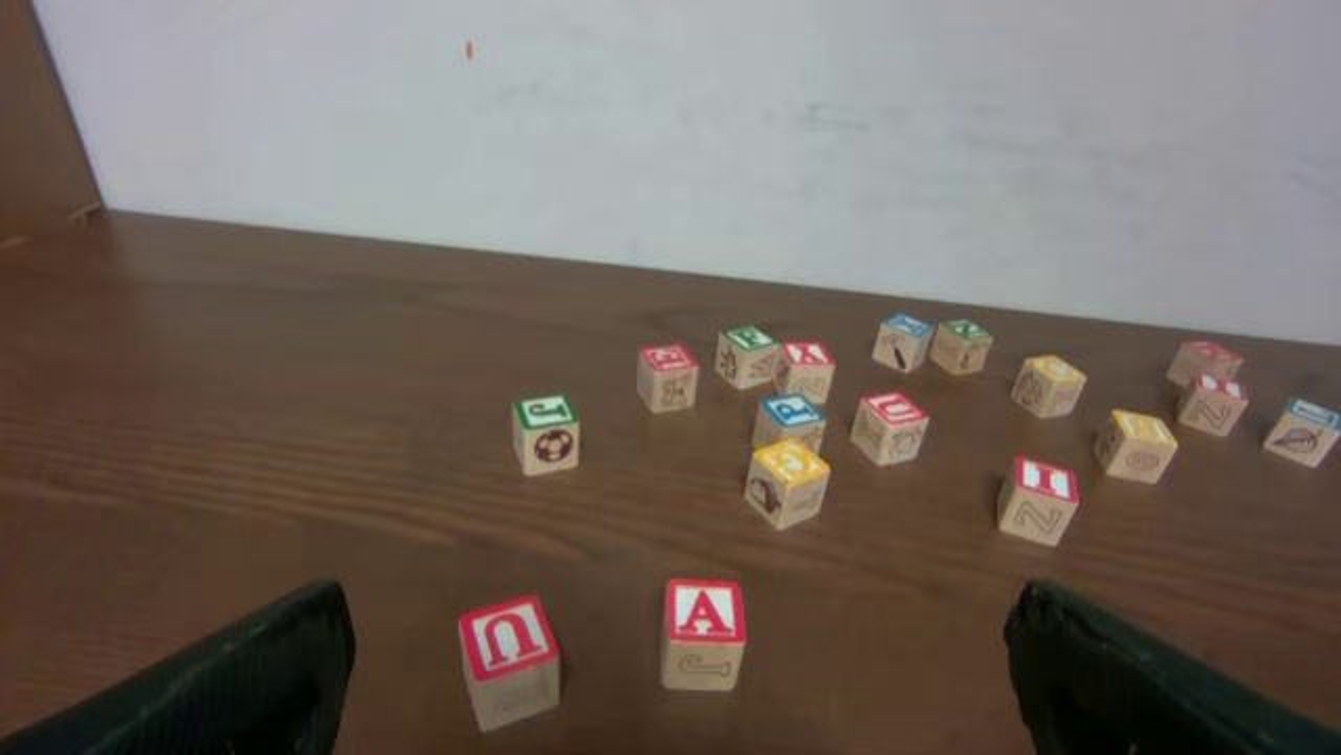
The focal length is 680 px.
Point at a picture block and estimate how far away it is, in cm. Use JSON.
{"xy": [547, 428], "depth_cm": 35.6}
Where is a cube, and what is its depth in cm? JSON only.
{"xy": [788, 472], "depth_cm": 34.3}
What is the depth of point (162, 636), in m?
0.266
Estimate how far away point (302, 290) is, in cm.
52.7
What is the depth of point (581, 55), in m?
0.538
